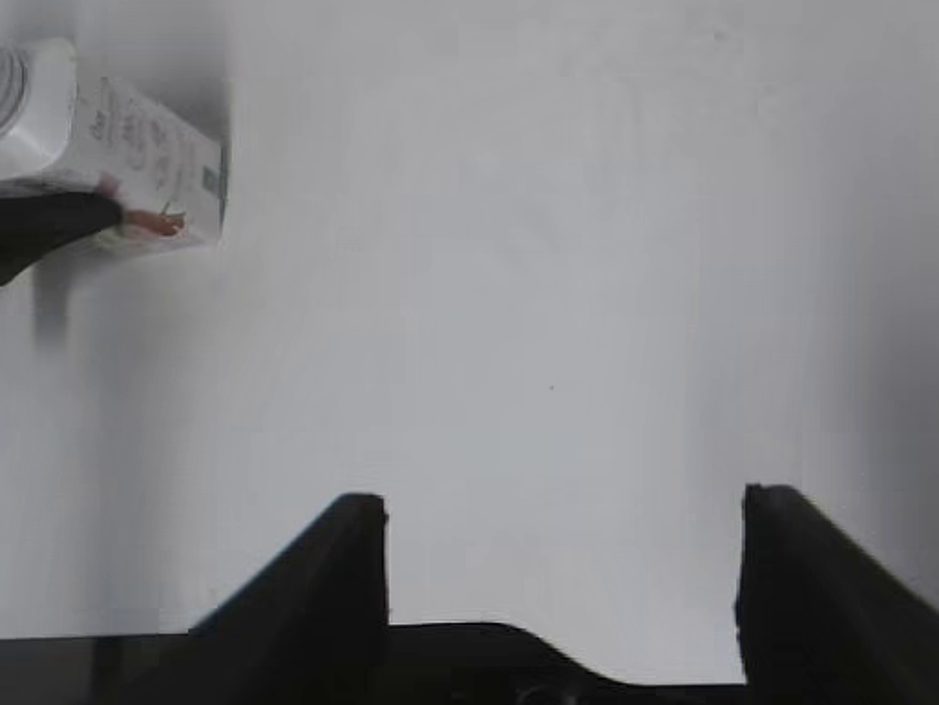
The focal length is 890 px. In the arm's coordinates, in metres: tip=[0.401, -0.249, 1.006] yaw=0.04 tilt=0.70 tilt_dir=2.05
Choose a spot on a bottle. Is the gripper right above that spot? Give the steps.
Bottle: at (130, 148)
Going straight down, the gripper lands at: (764, 546)
Error right in the picture ≈ -0.239 m
Error up in the picture ≈ 0.165 m
Picture right, in the arm's axes = (cos(yaw), sin(yaw)) = (cos(0.04), sin(0.04)) = (0.999, 0.040)
Picture up, in the arm's axes = (-sin(yaw), cos(yaw)) = (-0.040, 0.999)
Move = error right * picture right + error up * picture up = -0.239 * (0.999, 0.040) + 0.165 * (-0.040, 0.999) = (-0.245, 0.155) m
Target = tip + move = (0.401, -0.249) + (-0.245, 0.155) = (0.156, -0.094) m
Length of the move = sqrt((-0.245)^2 + 0.155^2) = 0.290 m
Lined up (within 0.02 m)? 0.290 >= 0.02, so no
